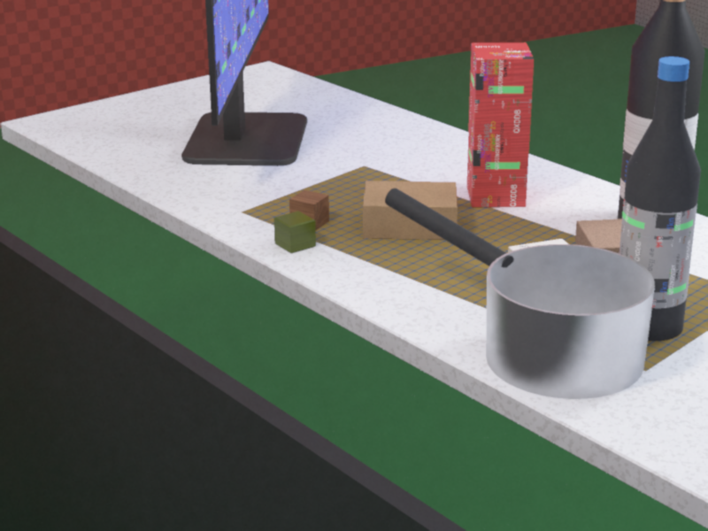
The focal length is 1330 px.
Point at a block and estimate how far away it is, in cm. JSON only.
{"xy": [311, 206], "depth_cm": 170.1}
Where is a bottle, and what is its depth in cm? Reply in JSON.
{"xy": [664, 202], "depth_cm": 137.0}
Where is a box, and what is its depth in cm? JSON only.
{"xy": [397, 224], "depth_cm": 168.1}
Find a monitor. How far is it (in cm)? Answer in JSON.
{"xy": [226, 72], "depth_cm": 178.8}
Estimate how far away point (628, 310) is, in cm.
130.0
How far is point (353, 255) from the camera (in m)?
1.65
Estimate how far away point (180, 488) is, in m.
1.26
